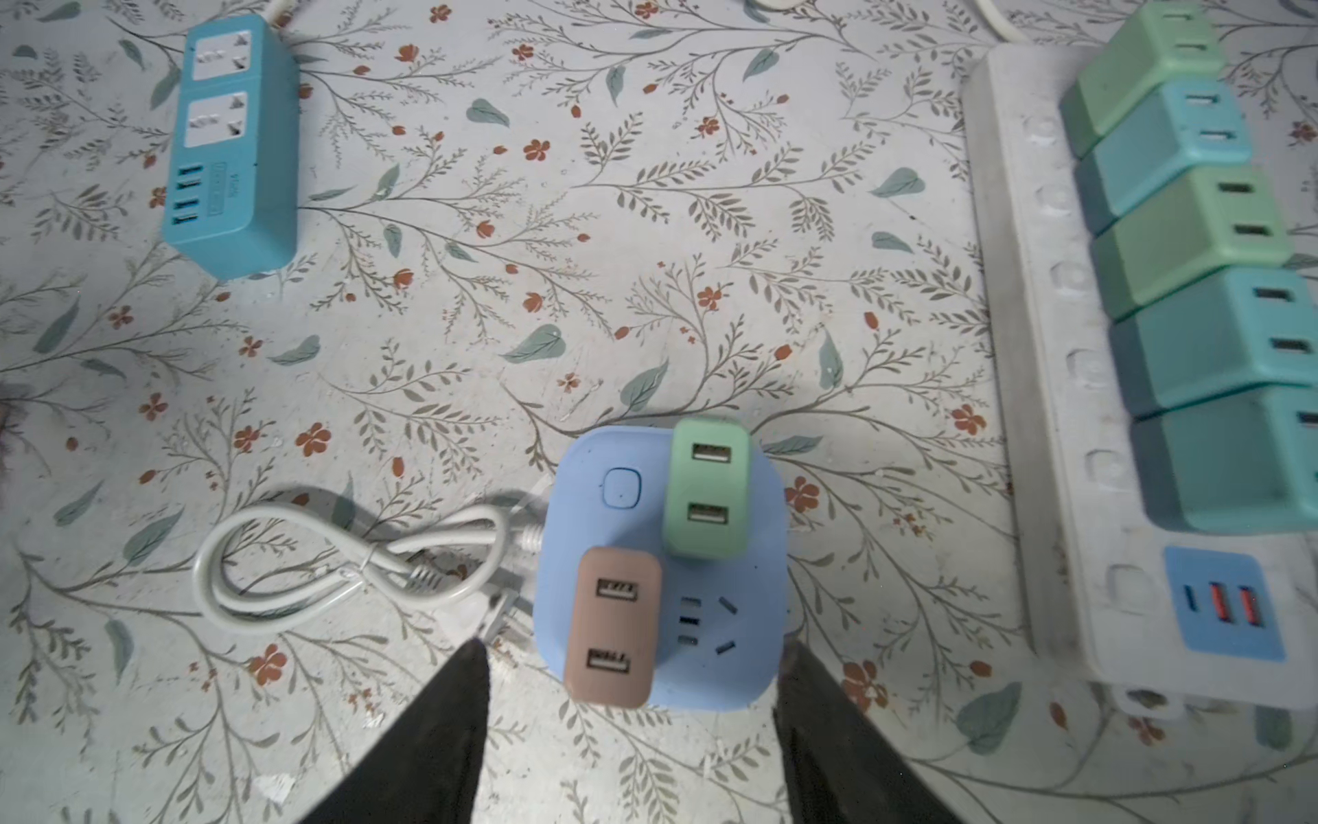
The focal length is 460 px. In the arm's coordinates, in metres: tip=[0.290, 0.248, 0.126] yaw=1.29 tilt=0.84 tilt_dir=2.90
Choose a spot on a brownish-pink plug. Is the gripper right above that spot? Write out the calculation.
Brownish-pink plug: at (618, 628)
Going straight down, the gripper lands at: (637, 644)
Gap right in the image ≈ -0.005 m
Gap up in the image ≈ 0.004 m
Image right, in the arm's axes = (cos(yaw), sin(yaw)) = (cos(1.29), sin(1.29)) = (0.277, 0.961)
Image up, in the arm's axes = (-sin(yaw), cos(yaw)) = (-0.961, 0.277)
Move = gap right × image right + gap up × image up = -0.005 × (0.277, 0.961) + 0.004 × (-0.961, 0.277) = (-0.005, -0.004) m
Target = tip + move = (0.290, 0.248) + (-0.005, -0.004) = (0.285, 0.244) m
Length of the move = √((-0.005)² + (-0.004)²) = 0.006 m
Lined up (within 0.02 m)? 0.006 < 0.02, so yes
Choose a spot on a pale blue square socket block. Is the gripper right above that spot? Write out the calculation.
Pale blue square socket block: at (721, 684)
Going straight down, the gripper lands at: (637, 644)
Gap right in the image ≈ 0.029 m
Gap up in the image ≈ -0.017 m
Image right, in the arm's axes = (cos(yaw), sin(yaw)) = (cos(1.29), sin(1.29)) = (0.277, 0.961)
Image up, in the arm's axes = (-sin(yaw), cos(yaw)) = (-0.961, 0.277)
Move = gap right × image right + gap up × image up = 0.029 × (0.277, 0.961) + (-0.017) × (-0.961, 0.277) = (0.024, 0.023) m
Target = tip + move = (0.290, 0.248) + (0.024, 0.023) = (0.314, 0.271) m
Length of the move = √(0.024² + 0.023²) = 0.033 m
Lined up (within 0.02 m)? 0.033 ≥ 0.02, so no
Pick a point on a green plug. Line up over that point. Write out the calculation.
Green plug: at (707, 493)
Going straight down, the gripper lands at: (637, 644)
Gap right in the image ≈ 0.023 m
Gap up in the image ≈ 0.040 m
Image right, in the arm's axes = (cos(yaw), sin(yaw)) = (cos(1.29), sin(1.29)) = (0.277, 0.961)
Image up, in the arm's axes = (-sin(yaw), cos(yaw)) = (-0.961, 0.277)
Move = gap right × image right + gap up × image up = 0.023 × (0.277, 0.961) + 0.040 × (-0.961, 0.277) = (-0.032, 0.033) m
Target = tip + move = (0.290, 0.248) + (-0.032, 0.033) = (0.258, 0.281) m
Length of the move = √((-0.032)² + 0.033²) = 0.046 m
Lined up already (within 0.02 m)? 0.046 ≥ 0.02, so no
